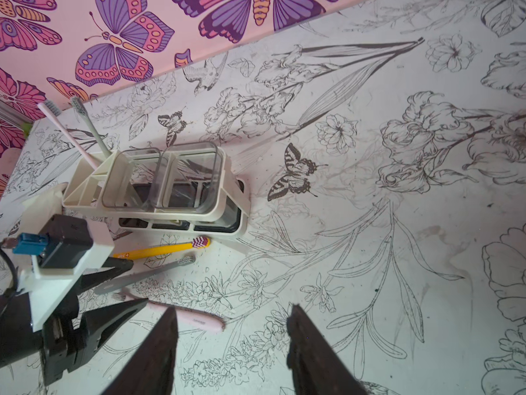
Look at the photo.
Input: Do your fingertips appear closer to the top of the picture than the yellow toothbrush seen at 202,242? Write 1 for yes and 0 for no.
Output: 0
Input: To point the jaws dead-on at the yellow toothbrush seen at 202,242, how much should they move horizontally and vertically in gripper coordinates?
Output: left 4.6 cm, then down 11.2 cm
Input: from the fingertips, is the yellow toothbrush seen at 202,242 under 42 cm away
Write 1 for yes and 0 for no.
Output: 1
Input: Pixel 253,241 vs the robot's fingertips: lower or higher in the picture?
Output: higher
